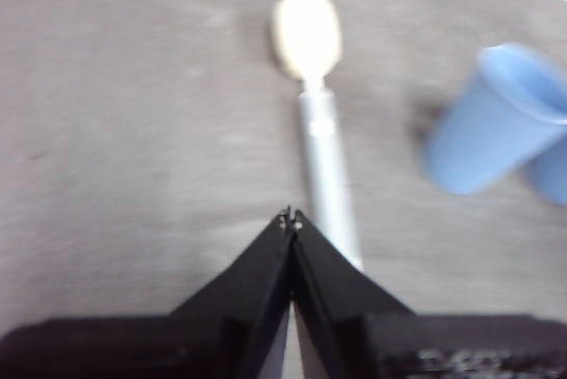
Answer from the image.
the brush handle seen at 327,171 from gripper fingertips:
20 cm
